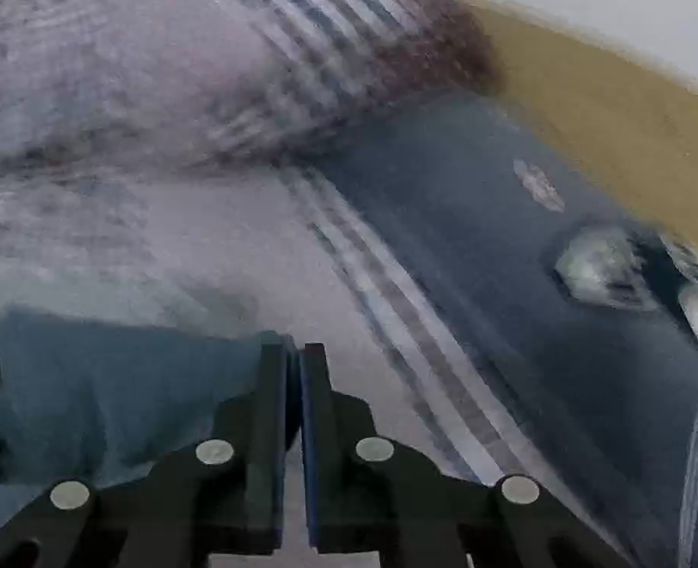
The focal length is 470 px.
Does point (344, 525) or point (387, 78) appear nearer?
point (344, 525)

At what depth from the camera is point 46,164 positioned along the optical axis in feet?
1.683

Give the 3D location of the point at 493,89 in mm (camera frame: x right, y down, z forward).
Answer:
(281, -355, 805)

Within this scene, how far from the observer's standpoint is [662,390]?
35.8 centimetres

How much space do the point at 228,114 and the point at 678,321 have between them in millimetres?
610

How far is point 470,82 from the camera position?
30.16 inches

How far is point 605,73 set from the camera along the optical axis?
65.4cm

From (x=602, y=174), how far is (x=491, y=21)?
1.105 ft

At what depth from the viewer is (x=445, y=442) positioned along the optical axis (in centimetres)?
42.4

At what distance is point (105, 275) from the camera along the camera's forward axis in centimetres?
44.8

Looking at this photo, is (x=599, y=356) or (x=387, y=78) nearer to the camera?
(x=599, y=356)

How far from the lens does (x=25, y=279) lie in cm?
39.9

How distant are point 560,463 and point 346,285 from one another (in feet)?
1.053

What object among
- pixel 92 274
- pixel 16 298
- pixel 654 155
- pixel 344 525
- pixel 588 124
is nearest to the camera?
pixel 344 525

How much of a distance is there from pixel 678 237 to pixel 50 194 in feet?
2.769

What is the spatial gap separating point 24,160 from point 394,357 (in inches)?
20.49

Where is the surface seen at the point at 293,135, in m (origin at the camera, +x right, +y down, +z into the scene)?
(-0.082, -0.221, 0.677)

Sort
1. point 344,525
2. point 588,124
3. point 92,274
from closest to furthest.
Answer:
point 344,525 < point 92,274 < point 588,124

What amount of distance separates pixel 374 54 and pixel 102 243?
18.49 inches

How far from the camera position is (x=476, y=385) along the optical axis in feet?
1.609

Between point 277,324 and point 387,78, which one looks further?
point 387,78

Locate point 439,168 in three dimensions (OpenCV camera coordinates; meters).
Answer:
(0.137, -0.169, 0.681)

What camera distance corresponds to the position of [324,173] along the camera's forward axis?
0.790 metres
